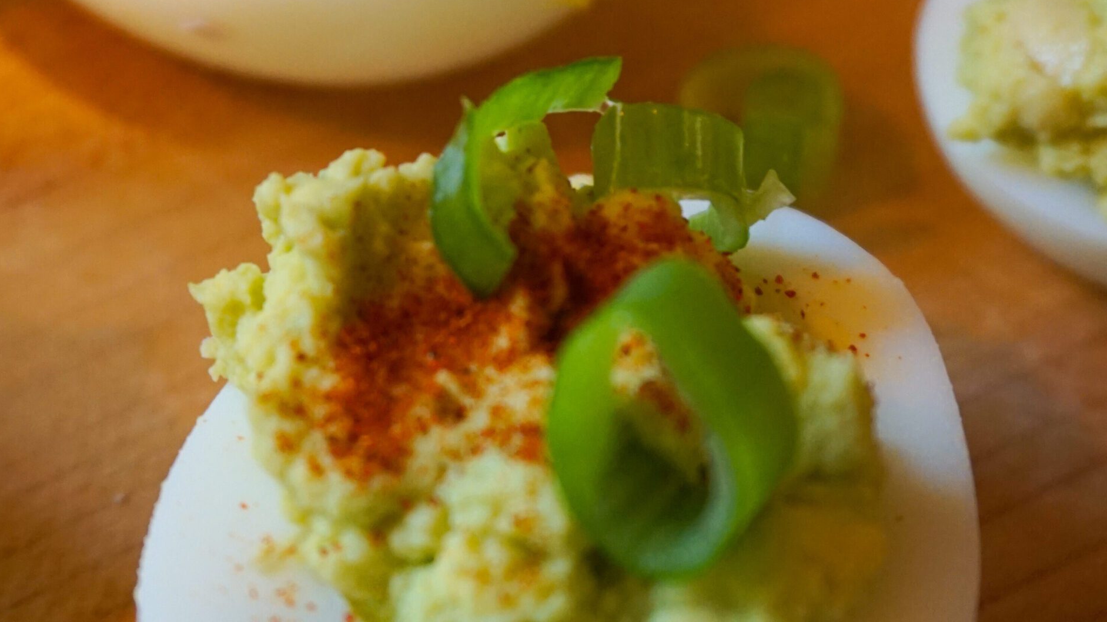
Operator: The green onion garnish seen at 710,389 is how far from the camera? (Unit: inches)
Robot: 3.9 inches
Operator: How much is the width of the green onion garnish seen at 710,389? (Unit: inches)
Robot: 0.5 inches
